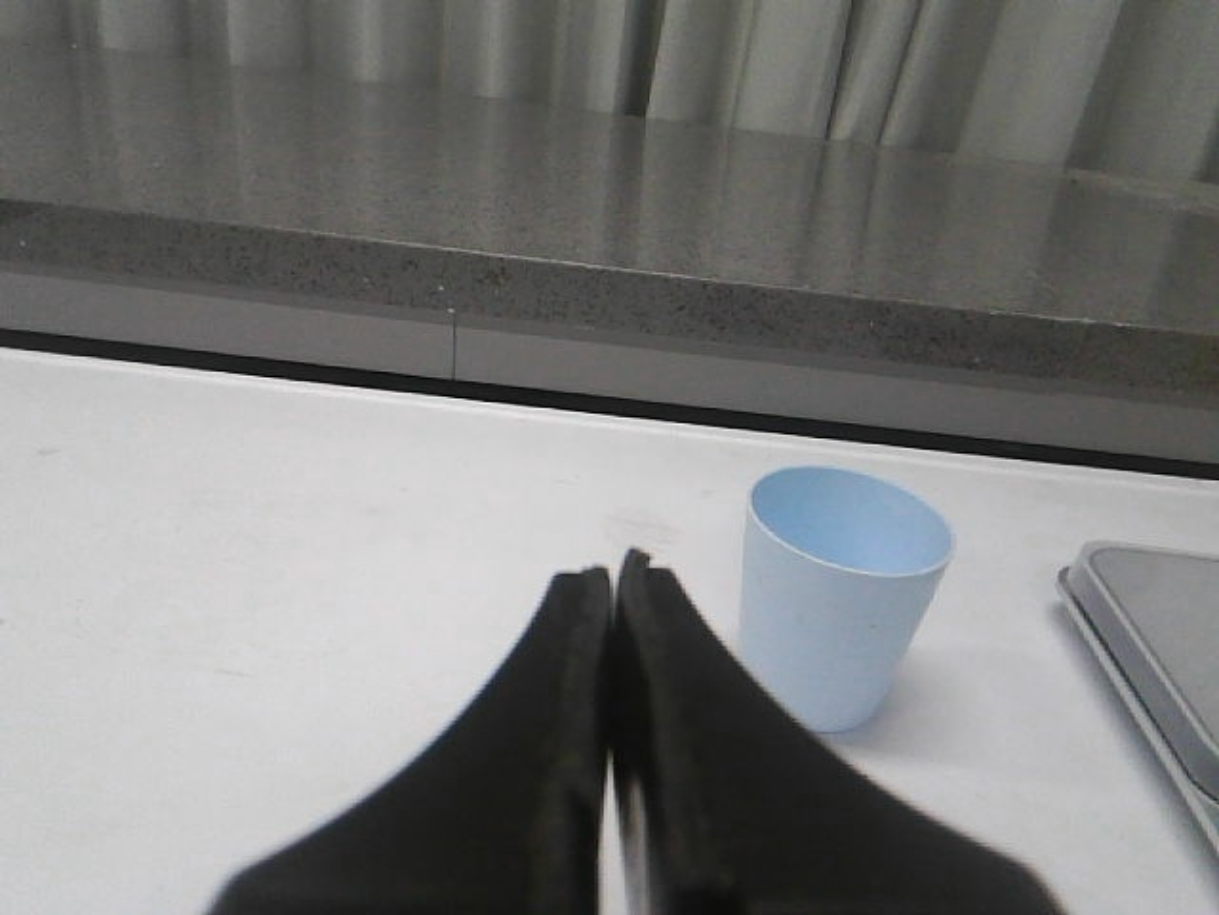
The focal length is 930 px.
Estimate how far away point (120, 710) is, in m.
0.33
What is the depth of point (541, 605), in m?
0.11
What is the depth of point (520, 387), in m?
0.60
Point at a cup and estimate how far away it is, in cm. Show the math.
Pixel: (852, 630)
Edge pixels: (743, 555), (913, 635)
Size in the image = sqrt((913 - 743)**2 + (635 - 555)**2) = 188 px
True size ~ 6.7 cm
Distance from the camera = focal length * true size / size in the image = 930 * 6.7 / 188 = 33.1 cm
